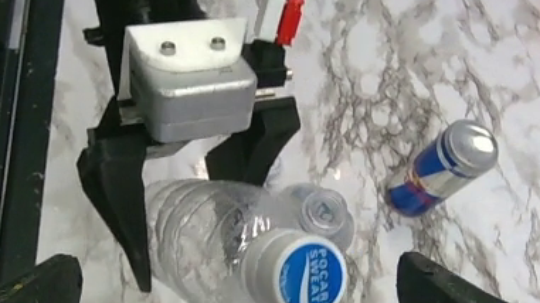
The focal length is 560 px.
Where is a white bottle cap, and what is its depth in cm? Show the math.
Location: (294, 269)
Endpoints: (241, 273), (346, 273)
Size in pixels = 346 − 241 = 105 px
True size ≈ 3.7 cm
Distance from the camera = focal length × true size ÷ size in pixels = 560 × 3.7 ÷ 105 = 19.7 cm
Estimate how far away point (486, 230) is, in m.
0.621
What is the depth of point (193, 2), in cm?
29.2
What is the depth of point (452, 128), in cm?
49.4
